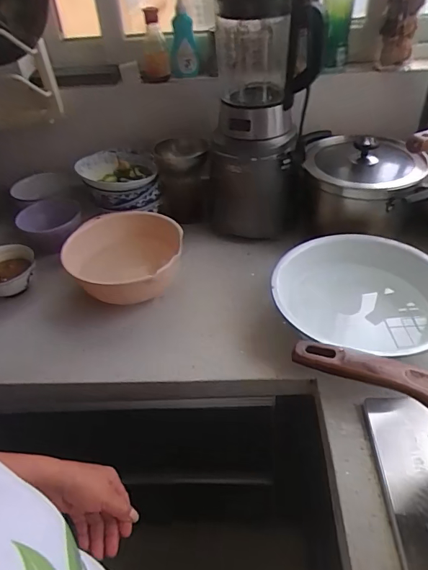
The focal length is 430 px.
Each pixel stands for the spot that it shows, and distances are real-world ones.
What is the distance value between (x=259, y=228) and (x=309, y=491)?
0.635 metres

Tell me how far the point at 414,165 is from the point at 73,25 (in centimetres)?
77.4

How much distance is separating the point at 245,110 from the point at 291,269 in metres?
0.306

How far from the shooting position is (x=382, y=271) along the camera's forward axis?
0.810 metres

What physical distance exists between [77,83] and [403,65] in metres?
0.693

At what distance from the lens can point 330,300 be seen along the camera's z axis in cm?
89.5

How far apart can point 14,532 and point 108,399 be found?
46.8cm

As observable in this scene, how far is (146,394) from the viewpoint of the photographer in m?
0.710

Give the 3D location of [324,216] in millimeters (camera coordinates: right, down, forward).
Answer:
(214, -133, 832)

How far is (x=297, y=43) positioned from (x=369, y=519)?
2.639 ft

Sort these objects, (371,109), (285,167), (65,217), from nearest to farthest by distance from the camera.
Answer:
(285,167) → (65,217) → (371,109)

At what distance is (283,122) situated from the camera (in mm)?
826

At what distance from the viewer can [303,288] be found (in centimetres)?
87.6

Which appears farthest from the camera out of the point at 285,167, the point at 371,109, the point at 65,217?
the point at 371,109

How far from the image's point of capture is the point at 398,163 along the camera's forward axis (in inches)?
35.31

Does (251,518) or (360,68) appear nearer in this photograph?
(360,68)

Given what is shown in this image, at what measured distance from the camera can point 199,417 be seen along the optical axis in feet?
2.879

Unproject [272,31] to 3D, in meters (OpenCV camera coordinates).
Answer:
(0.097, -0.423, 0.716)

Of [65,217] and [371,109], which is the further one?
[371,109]

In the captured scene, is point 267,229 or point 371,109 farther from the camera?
point 371,109

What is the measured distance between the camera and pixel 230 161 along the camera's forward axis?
840mm

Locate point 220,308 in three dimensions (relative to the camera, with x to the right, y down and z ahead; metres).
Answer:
(0.011, 0.043, 0.797)

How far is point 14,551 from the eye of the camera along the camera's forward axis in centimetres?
23.9
